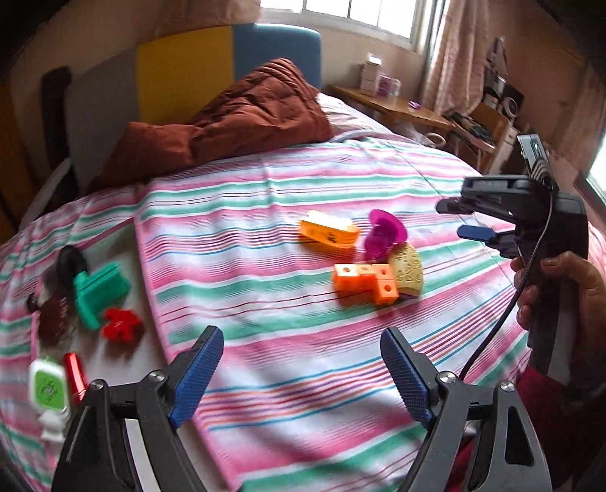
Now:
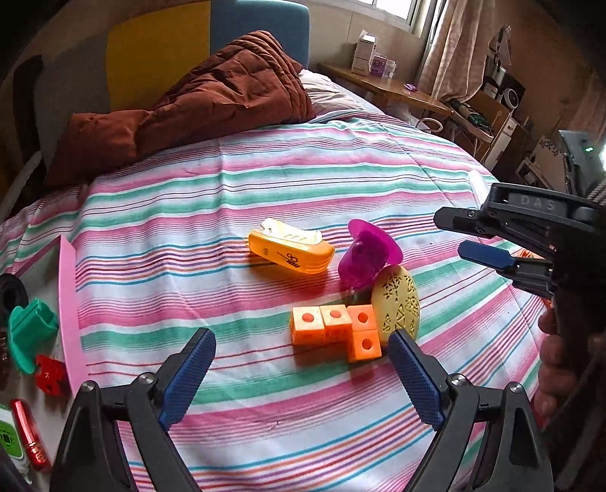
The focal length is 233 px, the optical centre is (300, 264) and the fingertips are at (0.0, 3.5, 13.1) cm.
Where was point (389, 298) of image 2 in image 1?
[400, 260]
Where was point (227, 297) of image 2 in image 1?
[286, 262]
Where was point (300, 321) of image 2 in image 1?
[341, 271]
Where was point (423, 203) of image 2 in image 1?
[424, 203]
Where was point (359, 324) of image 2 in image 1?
[381, 275]
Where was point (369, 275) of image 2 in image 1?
[385, 248]
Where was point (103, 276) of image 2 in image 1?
[178, 248]
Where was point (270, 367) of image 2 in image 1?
[321, 306]
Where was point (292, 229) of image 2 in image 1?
[330, 217]
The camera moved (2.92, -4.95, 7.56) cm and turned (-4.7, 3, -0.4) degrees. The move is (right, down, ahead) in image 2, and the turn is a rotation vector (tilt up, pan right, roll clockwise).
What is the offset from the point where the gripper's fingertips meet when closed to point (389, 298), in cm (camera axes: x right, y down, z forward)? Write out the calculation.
Match in image 1: (400, 260)
Lens distortion: small
With the camera's turn undone = (400, 260) rotated by (4.7, -3, 0.4) degrees = (386, 242)
Shift in y = 242 − 298 = -56 px
Pixels from centre = 242 − 264 = -22 px
Depth = (focal length × move down − pixels from centre × move ahead) ÷ shift = (233 × (-4.95) − (-22) × 7.56) ÷ (-56) = (-1153.35 − (-166.32)) ÷ (-56) = -987.03 ÷ (-56) = 17.6 cm
Right of the camera ≈ 7.1 cm
Down from the camera ≈ 2.8 cm
From the fingertips = (right, down, depth) − fingertips = (7.1, 2.8, 17.6) − (0.0, 3.5, 13.1) = (7.1, -0.7, 4.5) cm
Between the fingers? no
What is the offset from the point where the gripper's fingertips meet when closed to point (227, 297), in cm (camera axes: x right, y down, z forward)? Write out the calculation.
Match in image 1: (286, 262)
Lens distortion: small
With the camera's turn undone = (286, 262) rotated by (4.7, -3, 0.4) degrees = (274, 243)
Shift in y = 243 − 297 = -54 px
Pixels from centre = 243 − 264 = -21 px
Depth = (focal length × move down − pixels from centre × move ahead) ÷ shift = (233 × (-4.95) − (-21) × 7.56) ÷ (-54) = (-1153.35 − (-158.76)) ÷ (-54) = -994.59 ÷ (-54) = 18.4 cm
Right of the camera ≈ -6.1 cm
Down from the camera ≈ 2.7 cm
From the fingertips = (right, down, depth) − fingertips = (-6.1, 2.7, 18.4) − (0.0, 3.5, 13.1) = (-6.1, -0.8, 5.3) cm
Between the fingers? no
